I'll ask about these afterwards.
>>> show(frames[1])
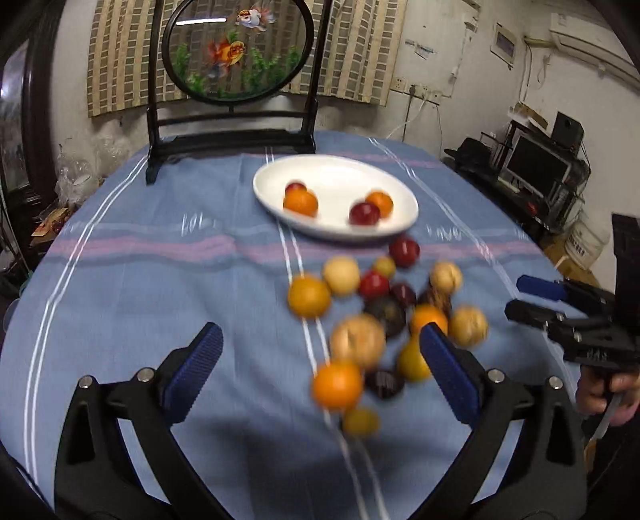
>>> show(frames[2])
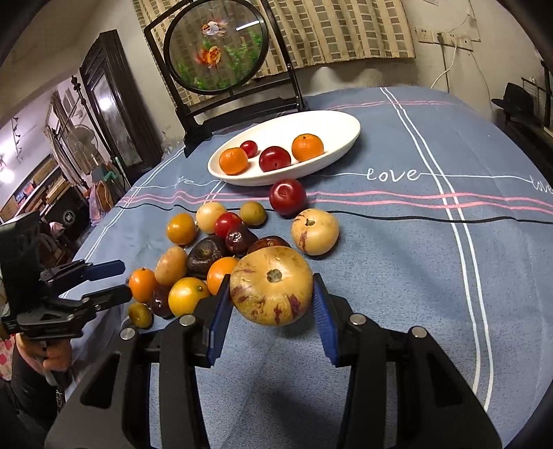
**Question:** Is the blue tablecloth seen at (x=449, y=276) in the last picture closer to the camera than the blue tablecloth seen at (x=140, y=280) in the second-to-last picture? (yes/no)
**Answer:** yes

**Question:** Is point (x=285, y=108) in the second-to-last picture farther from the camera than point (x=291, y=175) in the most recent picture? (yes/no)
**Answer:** yes

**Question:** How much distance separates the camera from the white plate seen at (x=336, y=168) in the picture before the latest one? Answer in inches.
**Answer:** 17.7

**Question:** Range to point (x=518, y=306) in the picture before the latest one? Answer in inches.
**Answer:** 5.4

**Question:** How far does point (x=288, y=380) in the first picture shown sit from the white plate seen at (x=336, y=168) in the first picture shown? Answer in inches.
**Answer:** 15.1

